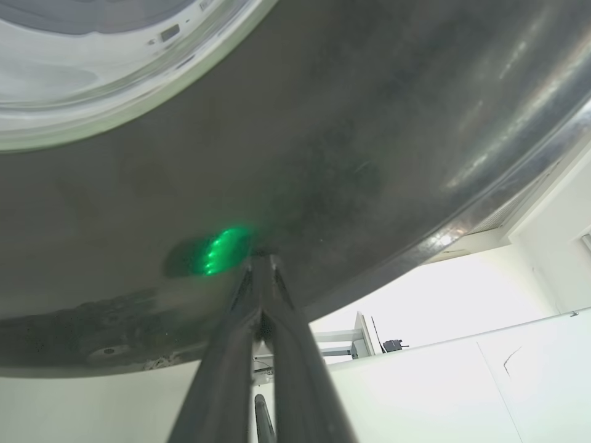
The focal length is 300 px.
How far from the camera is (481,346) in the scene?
973mm

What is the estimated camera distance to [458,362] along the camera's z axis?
3.150 feet

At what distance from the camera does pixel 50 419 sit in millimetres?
480

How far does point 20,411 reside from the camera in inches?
17.25

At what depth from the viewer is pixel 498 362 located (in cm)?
95.4

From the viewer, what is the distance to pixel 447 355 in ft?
3.177

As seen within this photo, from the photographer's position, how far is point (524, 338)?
97.6 cm
